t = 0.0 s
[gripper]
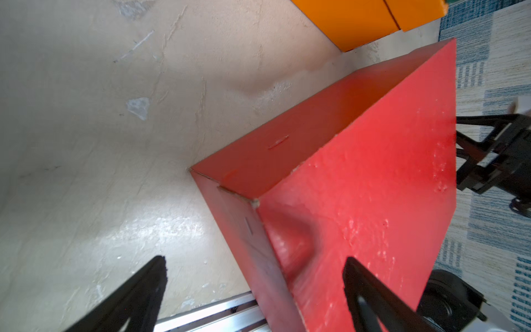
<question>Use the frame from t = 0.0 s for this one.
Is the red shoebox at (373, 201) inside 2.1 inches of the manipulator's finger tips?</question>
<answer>nope</answer>
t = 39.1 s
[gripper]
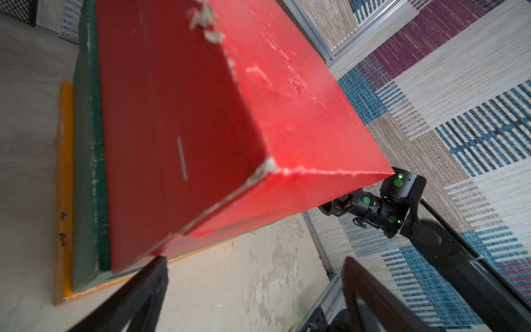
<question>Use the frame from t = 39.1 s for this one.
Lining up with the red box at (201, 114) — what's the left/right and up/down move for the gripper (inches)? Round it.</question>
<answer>1 left, then 3 up</answer>
